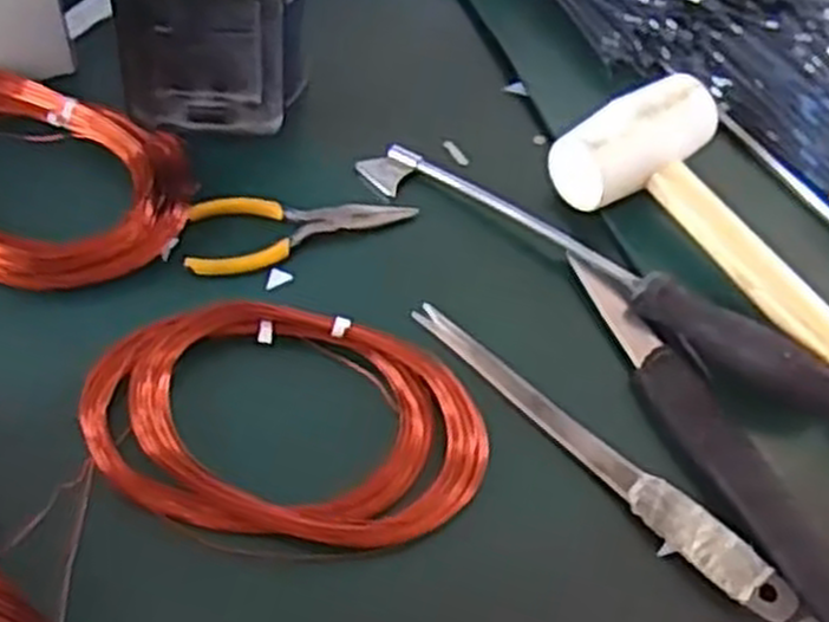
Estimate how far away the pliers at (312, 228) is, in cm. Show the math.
Edge pixels: (187, 214), (417, 214)
True size across the view ~ 12.1 cm
Size in the image = 417 - 187 = 230 px
Focal length ~ 930 px
Depth = focal length * true size / size in the image = 930 * 12.1 / 230 = 48.9 cm
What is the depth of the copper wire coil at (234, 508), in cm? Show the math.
Edge pixels: (80, 396), (490, 452)
True size across the view ~ 19.3 cm
Size in the image = sqrt((490 - 80)**2 + (452 - 396)**2) = 414 px
Depth = focal length * true size / size in the image = 930 * 19.3 / 414 = 43.4 cm
